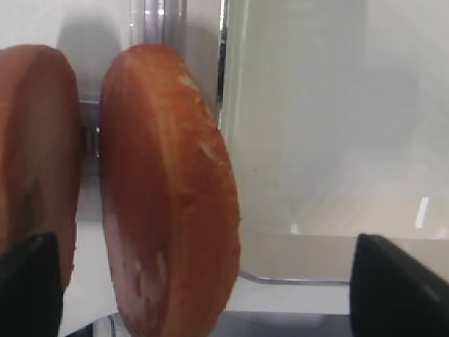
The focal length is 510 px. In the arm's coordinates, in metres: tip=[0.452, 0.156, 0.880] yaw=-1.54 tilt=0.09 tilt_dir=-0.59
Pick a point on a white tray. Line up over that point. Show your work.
White tray: pixel (335, 66)
Spot straight below the gripper: (205, 242)
Gap right in the image: about 0.061 m
Gap up in the image: about 0.028 m
Image right, in the arm's axes = (cos(yaw), sin(yaw)) = (cos(-1.54), sin(-1.54)) = (0.031, -1.000)
Image up, in the arm's axes = (-sin(yaw), cos(yaw)) = (1.000, 0.031)
Move = gap right * image right + gap up * image up = 0.061 * (0.031, -1.000) + 0.028 * (1.000, 0.031) = (0.030, -0.060) m
New position = tip + move = (0.452, 0.156) + (0.030, -0.060) = (0.482, 0.096) m
Distance to move = sqrt(0.030^2 + (-0.060)^2) = 0.067 m
Lined up before moving (within 0.02 m)? 0.067 >= 0.02, so no
